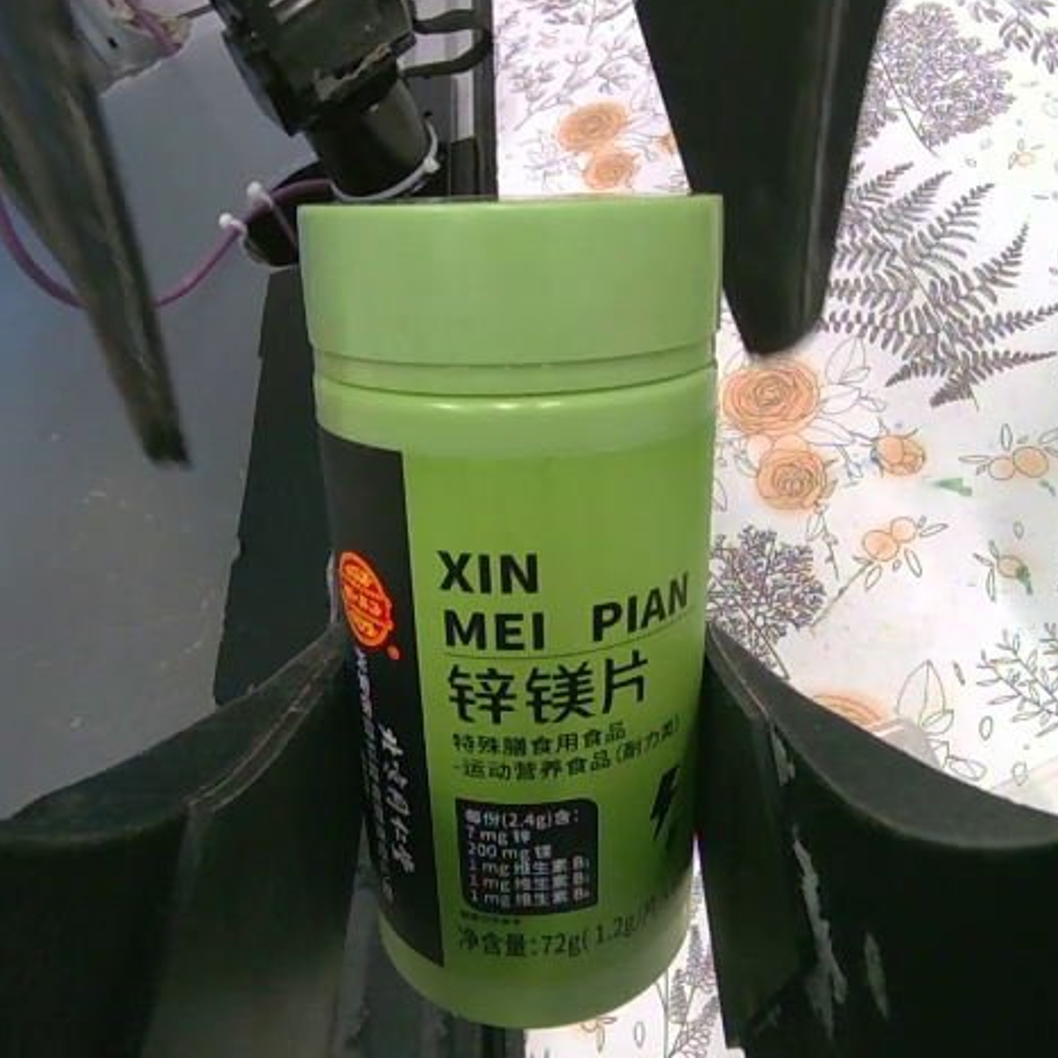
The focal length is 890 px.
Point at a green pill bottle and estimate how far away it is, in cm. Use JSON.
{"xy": [513, 350], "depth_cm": 8.6}
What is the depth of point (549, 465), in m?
0.090
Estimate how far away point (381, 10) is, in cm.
40.3
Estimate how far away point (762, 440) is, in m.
0.352
